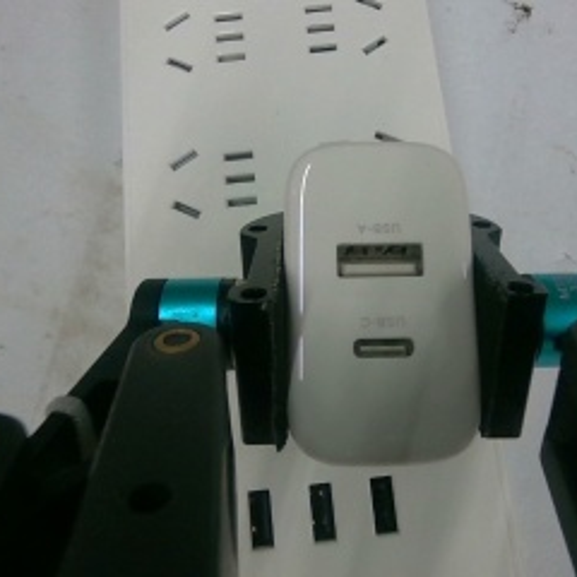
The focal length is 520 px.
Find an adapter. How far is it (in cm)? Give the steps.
Position in the image: (378, 256)
Endpoints: (376, 145), (385, 462)
Span in pixels = sqrt((385 - 376)^2 + (462 - 145)^2) = 317 px
Physical span: about 5.8 cm
Distance = focal length * physical span / span in pixels = 520 * 5.8 / 317 = 9.5 cm
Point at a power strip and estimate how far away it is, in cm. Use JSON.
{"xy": [263, 78], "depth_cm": 14.1}
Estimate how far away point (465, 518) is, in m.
0.117
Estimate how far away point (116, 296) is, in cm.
16.0
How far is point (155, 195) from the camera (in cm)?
13.5
